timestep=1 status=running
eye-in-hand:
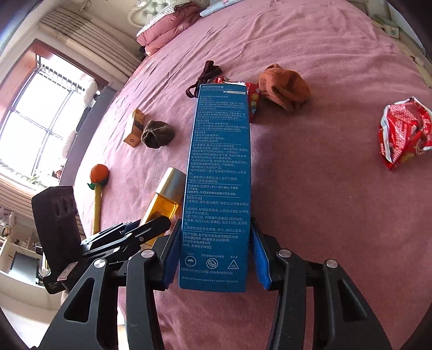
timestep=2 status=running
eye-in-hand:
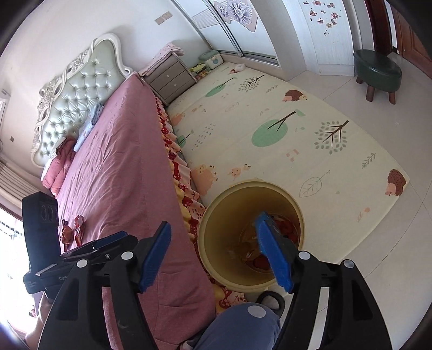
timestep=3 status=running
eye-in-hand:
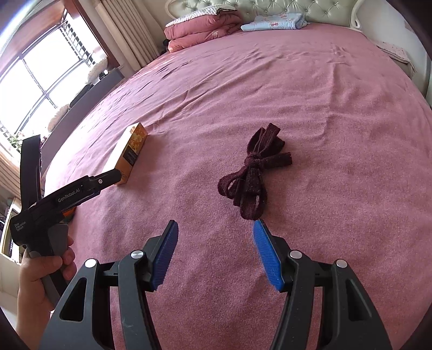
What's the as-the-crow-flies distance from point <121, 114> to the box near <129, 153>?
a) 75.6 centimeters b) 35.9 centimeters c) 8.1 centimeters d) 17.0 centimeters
b

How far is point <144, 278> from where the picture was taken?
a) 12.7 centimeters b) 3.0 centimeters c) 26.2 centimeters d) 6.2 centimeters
d

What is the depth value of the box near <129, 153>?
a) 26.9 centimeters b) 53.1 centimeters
a

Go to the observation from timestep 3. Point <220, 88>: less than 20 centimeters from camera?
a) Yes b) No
b

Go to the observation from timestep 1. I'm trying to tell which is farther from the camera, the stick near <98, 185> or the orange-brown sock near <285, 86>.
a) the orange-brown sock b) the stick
b

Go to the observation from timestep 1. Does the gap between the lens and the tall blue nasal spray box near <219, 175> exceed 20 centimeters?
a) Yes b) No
b

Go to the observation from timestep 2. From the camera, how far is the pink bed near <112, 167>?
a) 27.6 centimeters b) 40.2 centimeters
b

